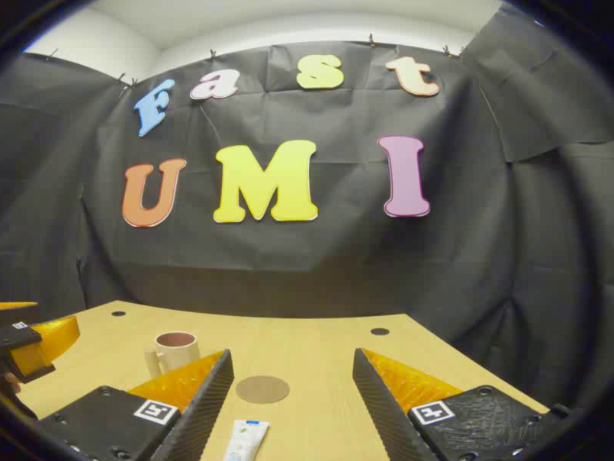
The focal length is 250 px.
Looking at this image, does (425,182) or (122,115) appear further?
(122,115)

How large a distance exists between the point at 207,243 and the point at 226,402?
593mm

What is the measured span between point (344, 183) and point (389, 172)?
157 mm

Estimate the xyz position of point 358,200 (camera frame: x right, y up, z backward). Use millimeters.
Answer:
(162, 109, -765)

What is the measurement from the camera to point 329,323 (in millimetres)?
675

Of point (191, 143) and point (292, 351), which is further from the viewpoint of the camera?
point (191, 143)

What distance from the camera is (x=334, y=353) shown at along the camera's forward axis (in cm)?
49.2

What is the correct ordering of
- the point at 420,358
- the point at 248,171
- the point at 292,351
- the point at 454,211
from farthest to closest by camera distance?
the point at 248,171 > the point at 454,211 > the point at 292,351 > the point at 420,358

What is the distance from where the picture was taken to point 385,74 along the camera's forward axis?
852 mm

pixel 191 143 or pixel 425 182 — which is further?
pixel 191 143

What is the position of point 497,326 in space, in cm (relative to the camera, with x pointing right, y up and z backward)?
(74.1, -39.9, -65.4)

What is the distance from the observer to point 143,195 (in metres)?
0.831

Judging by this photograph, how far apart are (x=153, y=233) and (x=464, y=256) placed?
110.9 centimetres

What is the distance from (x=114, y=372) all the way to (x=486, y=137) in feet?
4.629

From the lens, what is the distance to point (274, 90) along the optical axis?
894mm

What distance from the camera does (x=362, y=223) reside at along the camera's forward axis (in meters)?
0.751

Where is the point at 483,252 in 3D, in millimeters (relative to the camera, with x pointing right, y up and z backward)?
(616, -74, -687)

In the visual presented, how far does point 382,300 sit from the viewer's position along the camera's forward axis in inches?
29.57

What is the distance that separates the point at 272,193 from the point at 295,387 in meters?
0.654

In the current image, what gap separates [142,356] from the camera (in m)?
0.387

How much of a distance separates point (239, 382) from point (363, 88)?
1.174 m

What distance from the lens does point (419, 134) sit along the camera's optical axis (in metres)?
0.759

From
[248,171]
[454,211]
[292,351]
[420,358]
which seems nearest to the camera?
[420,358]
